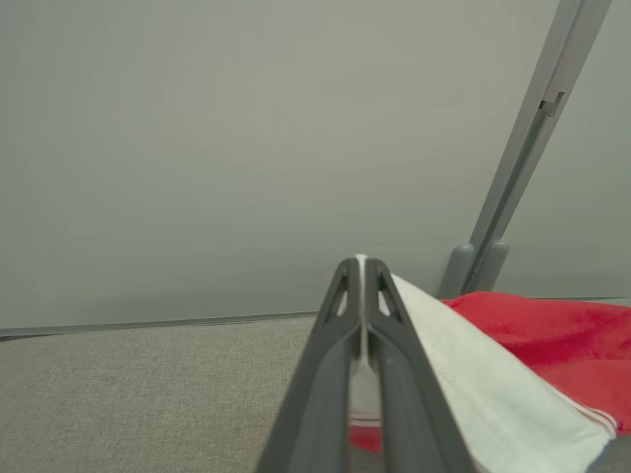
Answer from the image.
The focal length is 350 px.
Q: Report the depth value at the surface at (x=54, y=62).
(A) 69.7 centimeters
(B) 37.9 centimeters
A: B
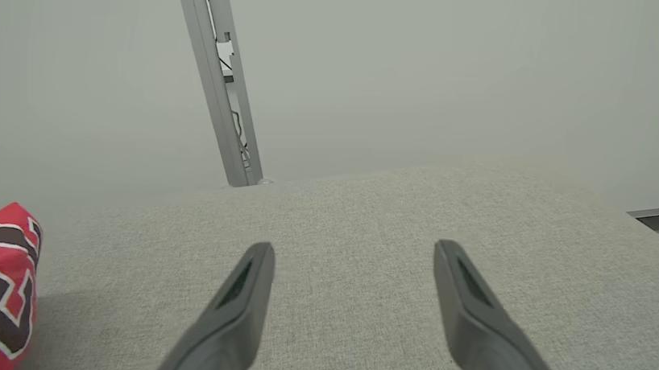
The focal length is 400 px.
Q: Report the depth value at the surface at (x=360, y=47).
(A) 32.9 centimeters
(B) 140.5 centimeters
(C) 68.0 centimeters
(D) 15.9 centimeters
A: C
